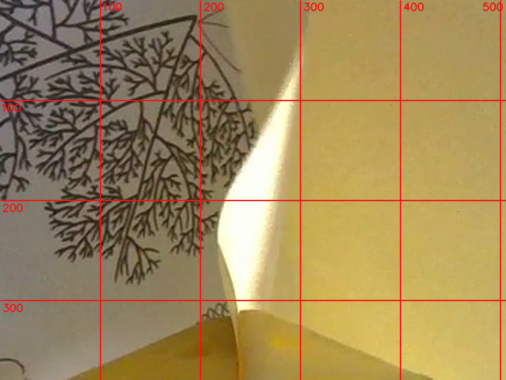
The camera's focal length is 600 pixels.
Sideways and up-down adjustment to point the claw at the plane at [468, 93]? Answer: right by 48 mm; up by 23 mm
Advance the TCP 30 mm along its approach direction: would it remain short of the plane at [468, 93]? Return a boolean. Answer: true
